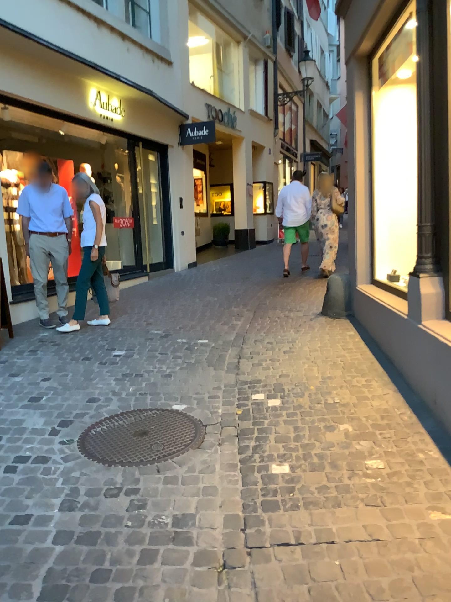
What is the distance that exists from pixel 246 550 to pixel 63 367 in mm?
2565

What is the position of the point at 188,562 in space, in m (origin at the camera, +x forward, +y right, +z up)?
(1.89, -0.14, -1.01)

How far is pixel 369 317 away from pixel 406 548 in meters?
2.78

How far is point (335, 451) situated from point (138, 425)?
3.92 ft

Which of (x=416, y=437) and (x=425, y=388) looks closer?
(x=416, y=437)

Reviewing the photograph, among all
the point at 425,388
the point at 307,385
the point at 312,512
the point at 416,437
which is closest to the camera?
the point at 312,512

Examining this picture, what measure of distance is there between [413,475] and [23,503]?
182 cm

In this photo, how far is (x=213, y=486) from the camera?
94.2 inches

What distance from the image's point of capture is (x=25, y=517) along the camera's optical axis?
2.17 metres

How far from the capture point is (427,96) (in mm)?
3094

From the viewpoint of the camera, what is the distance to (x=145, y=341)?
15.6ft

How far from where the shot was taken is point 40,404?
3355 mm

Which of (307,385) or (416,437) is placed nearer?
(416,437)

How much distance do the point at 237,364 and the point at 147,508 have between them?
1977 mm

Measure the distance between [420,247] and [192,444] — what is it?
1.88 m

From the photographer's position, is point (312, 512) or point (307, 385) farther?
point (307, 385)

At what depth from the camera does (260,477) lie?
2451 mm

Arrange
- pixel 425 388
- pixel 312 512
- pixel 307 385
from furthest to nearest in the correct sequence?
pixel 307 385, pixel 425 388, pixel 312 512

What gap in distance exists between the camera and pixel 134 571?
184 cm

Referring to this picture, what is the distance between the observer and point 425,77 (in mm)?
3100

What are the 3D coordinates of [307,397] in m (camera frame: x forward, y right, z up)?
(3.38, 0.56, -0.70)

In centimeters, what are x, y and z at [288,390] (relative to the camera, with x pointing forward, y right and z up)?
(352, 45, -68)

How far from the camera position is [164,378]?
12.6 feet
